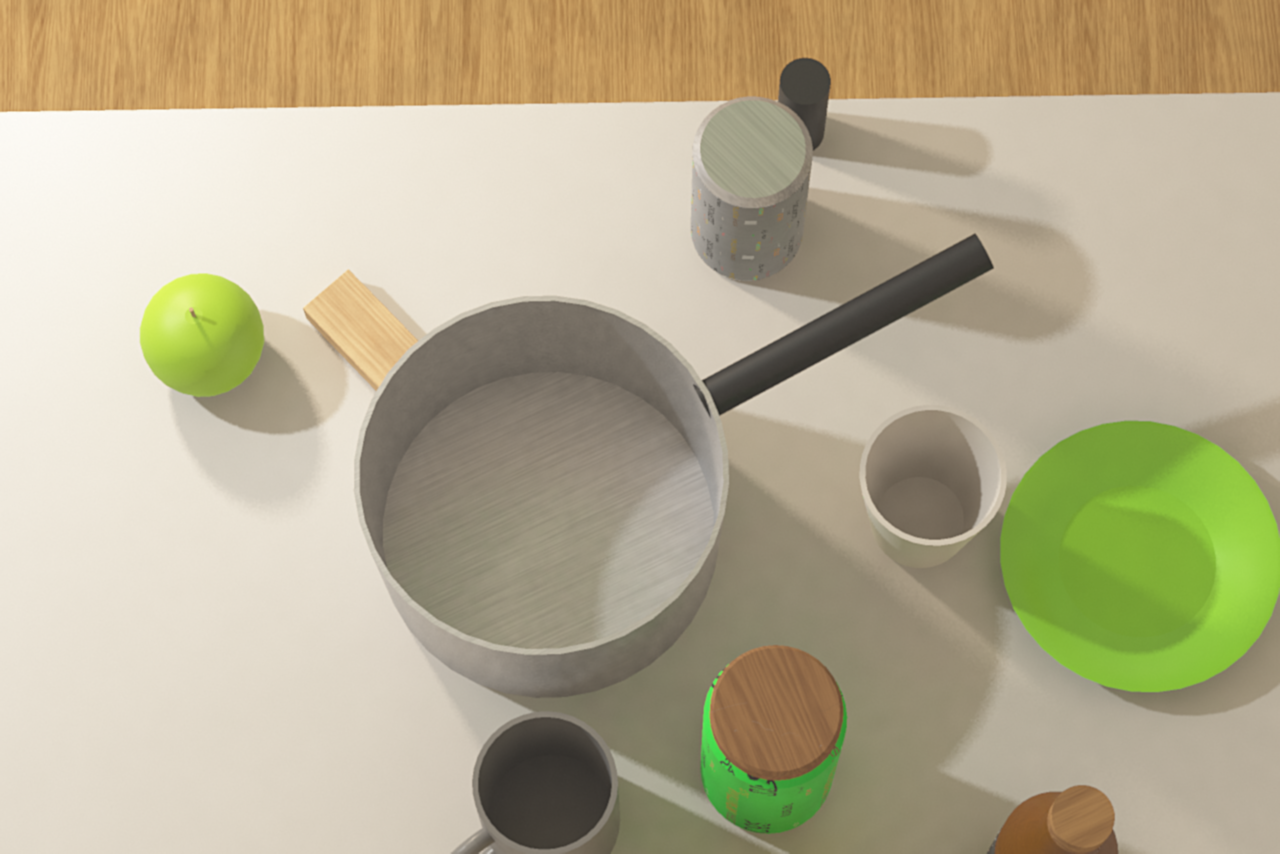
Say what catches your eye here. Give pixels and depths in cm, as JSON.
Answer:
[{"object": "jar", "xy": [771, 738], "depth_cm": 153.1}, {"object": "block", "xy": [359, 327], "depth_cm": 174.3}]

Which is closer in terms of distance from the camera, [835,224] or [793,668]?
[793,668]

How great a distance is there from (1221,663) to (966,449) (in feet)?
0.61

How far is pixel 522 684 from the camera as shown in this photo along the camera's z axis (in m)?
1.66

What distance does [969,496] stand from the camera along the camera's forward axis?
5.593ft

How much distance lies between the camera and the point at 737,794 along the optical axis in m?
1.58

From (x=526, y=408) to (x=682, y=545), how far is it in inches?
4.76

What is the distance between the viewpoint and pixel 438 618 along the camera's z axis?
1705mm

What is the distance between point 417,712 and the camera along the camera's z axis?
1693 mm

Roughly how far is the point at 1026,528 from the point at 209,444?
1.535 ft

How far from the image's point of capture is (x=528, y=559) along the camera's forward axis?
67.52 inches

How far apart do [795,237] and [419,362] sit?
0.24m

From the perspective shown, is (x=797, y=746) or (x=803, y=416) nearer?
(x=797, y=746)

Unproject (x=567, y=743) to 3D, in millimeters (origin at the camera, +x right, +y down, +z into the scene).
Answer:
(-39, 171, 1644)

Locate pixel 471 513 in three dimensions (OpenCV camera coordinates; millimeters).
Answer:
(-96, 49, 1724)

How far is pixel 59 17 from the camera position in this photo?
253.3 cm

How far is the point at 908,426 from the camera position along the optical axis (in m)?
1.66

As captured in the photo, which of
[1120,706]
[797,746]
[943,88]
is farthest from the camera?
[943,88]
